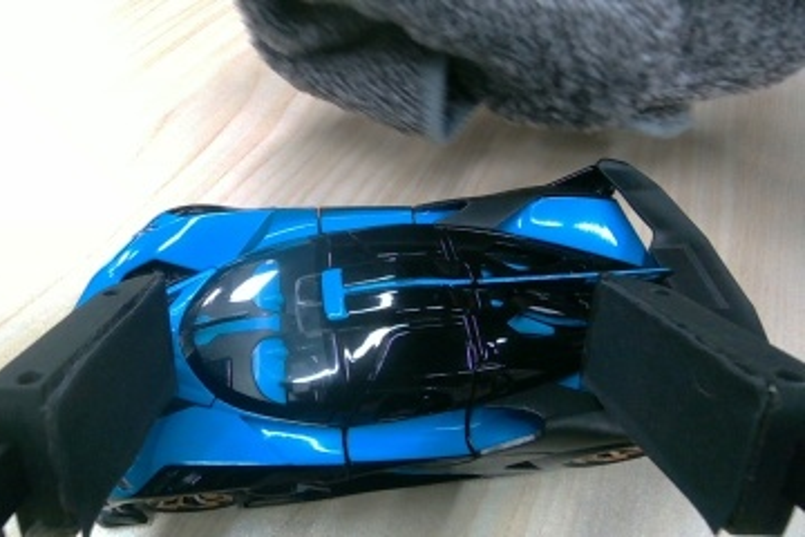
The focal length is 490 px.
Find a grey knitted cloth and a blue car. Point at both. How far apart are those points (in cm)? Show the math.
Grey knitted cloth: pixel (575, 63), depth ≈ 11.4 cm
Blue car: pixel (379, 325), depth ≈ 9.6 cm
Offset across the image ≈ 7.7 cm
Depth offset = 11.4 - 9.6 = 1.8 cm
Straight-line distance = √(offset across the image² + depth offset²) = √(7.7² + 1.8²) = 7.9 cm
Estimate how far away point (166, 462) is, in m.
0.082
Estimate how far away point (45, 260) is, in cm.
13.9
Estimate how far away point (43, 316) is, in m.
0.129
